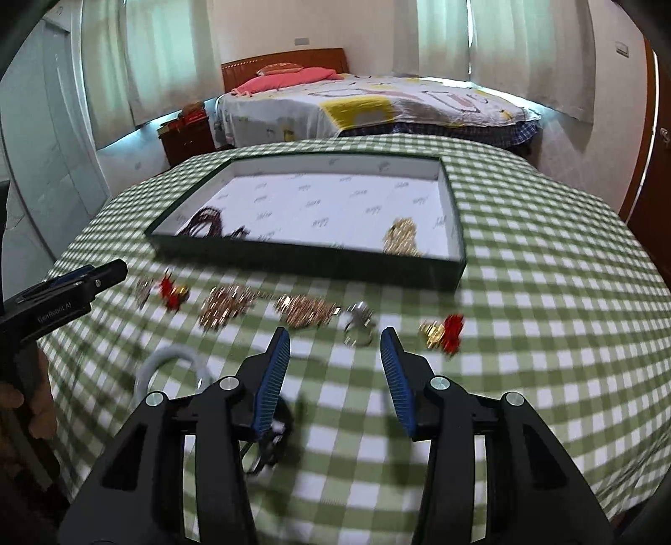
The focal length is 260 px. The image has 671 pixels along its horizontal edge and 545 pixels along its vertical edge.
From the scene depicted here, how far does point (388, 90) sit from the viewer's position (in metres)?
0.80

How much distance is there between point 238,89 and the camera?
1753mm

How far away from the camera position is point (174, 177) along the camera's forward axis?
48.6 centimetres

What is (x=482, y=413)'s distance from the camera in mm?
63

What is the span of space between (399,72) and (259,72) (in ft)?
4.17

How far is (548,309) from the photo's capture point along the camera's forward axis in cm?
16.5

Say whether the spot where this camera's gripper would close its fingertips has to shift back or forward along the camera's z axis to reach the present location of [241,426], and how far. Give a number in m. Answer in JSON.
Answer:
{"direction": "back", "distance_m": 0.068}

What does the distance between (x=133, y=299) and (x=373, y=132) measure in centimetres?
69.3

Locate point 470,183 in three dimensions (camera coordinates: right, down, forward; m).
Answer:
(0.196, -0.126, 0.326)

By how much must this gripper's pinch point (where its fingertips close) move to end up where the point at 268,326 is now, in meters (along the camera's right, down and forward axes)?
(-0.051, 0.005, 0.056)

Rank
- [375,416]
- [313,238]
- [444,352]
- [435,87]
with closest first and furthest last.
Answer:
[375,416] < [444,352] < [313,238] < [435,87]

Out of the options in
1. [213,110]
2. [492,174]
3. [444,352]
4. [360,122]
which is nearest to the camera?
[444,352]

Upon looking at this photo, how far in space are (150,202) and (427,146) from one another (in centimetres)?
58.7

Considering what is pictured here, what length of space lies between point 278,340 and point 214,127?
2.65 metres

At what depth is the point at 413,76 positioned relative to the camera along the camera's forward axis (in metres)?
1.60

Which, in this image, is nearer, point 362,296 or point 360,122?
point 362,296

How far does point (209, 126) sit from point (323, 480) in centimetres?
241.3

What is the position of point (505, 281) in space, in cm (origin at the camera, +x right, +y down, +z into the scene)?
(15.0, 1.0, 19.2)

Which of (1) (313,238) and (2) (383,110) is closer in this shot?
(1) (313,238)

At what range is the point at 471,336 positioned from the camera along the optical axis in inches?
6.37

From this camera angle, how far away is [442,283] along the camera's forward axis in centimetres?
18.5

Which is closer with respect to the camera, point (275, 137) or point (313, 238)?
point (313, 238)

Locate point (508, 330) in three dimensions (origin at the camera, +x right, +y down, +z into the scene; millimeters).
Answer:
(130, 45, 160)

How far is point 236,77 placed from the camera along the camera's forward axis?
1.83m

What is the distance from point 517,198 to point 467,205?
103mm

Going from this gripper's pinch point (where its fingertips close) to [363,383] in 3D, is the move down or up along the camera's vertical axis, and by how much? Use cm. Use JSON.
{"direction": "down", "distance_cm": 3.3}

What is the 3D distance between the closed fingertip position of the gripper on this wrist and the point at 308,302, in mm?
68
